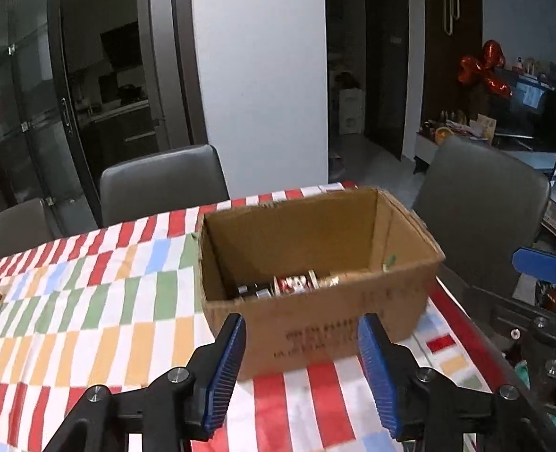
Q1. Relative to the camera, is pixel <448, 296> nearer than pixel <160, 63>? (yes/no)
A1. Yes.

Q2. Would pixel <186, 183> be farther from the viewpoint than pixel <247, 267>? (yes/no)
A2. Yes.

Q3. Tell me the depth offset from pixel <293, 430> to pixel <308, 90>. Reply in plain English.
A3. 1021 millimetres more distance.

